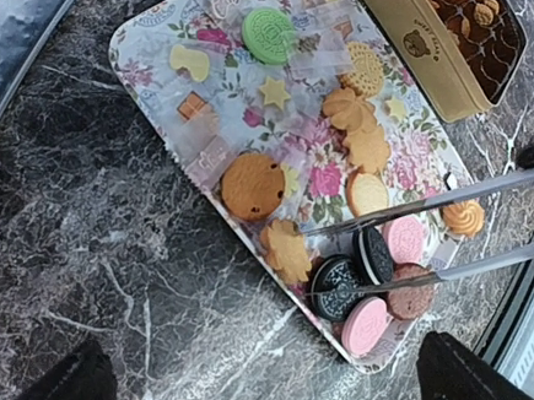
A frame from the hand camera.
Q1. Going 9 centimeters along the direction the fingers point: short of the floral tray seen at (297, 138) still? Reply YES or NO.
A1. YES.

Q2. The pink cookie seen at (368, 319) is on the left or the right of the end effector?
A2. Right, that's it.

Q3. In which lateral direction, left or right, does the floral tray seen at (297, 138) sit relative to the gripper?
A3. It's right for the floral tray seen at (297, 138).

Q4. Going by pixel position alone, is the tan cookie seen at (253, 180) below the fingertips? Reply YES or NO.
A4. NO.

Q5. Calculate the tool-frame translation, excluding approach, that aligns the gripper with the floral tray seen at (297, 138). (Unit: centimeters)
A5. To line the gripper up with the floral tray seen at (297, 138) in its own frame, it should move 2.4 centimeters to the right and 3.0 centimeters down.

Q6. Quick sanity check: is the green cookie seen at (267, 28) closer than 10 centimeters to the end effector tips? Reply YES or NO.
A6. NO.

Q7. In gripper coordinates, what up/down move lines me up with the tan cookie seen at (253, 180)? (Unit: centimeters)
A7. The up/down move of the end effector in its own frame that lines it up with the tan cookie seen at (253, 180) is 4.1 centimeters down.

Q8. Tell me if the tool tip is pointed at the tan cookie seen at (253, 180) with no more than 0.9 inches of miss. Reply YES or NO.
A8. NO.

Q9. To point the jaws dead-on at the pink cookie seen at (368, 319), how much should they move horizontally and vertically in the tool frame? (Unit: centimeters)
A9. The gripper should go 7.4 centimeters to the right and 13.6 centimeters down.

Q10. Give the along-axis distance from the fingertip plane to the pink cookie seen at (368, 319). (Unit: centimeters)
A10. Close to 13.3 centimeters.

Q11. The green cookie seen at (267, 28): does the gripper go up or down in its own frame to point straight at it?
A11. Shift up.

